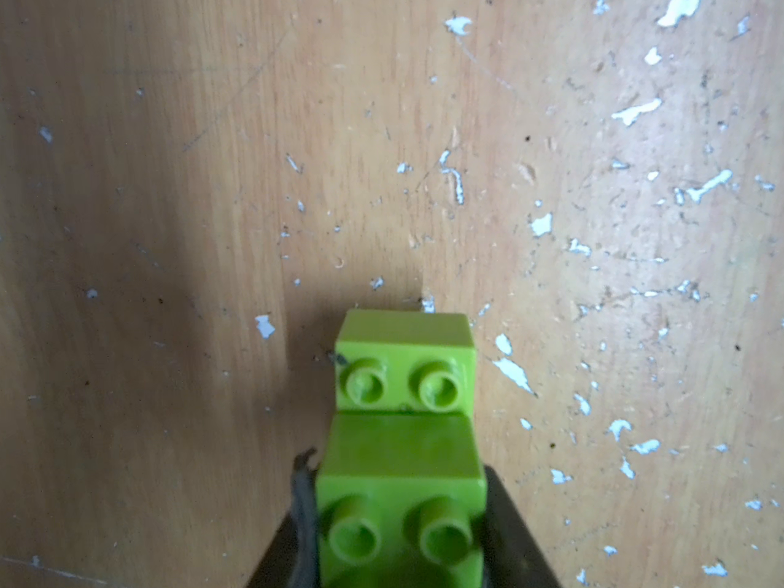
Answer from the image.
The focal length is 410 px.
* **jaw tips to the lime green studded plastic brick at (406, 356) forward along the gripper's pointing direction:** 6 mm
